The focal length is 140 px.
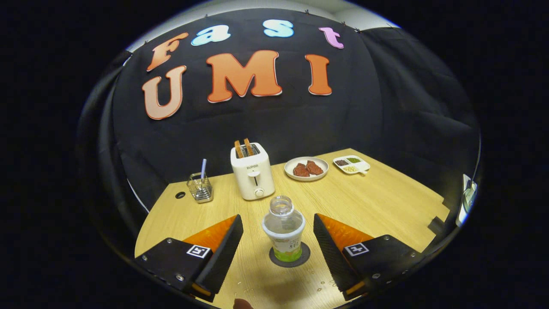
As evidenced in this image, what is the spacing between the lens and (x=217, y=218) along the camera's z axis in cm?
39.0

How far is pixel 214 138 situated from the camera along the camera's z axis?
0.626 meters

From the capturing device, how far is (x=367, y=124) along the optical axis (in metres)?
0.888

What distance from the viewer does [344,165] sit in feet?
1.995

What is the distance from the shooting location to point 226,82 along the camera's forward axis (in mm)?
529

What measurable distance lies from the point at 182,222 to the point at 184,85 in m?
0.676

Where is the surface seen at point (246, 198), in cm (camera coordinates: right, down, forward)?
(-10.9, 15.5, 46.4)

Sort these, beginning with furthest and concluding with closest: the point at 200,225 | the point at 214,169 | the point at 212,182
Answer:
the point at 214,169, the point at 212,182, the point at 200,225

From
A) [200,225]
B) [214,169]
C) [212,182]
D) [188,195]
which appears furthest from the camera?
[214,169]

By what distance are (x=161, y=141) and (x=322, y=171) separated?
811mm

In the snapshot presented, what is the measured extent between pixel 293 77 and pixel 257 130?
1.229ft

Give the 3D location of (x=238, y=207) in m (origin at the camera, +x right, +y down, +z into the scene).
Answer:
(-0.132, 0.184, 0.438)

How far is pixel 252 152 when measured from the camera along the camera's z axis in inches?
19.00

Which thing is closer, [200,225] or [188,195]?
[200,225]

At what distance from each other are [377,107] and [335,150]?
60.2 cm

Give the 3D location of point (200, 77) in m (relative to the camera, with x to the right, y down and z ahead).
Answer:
(-0.368, -0.451, 0.474)

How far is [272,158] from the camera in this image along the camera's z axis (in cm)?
76.1

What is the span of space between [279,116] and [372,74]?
3.092 feet

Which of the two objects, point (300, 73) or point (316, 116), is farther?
point (316, 116)

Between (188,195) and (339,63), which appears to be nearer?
(188,195)

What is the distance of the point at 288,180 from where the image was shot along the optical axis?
55.9 centimetres

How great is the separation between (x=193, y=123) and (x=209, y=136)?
11.5 cm

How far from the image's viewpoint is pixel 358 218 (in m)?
0.339
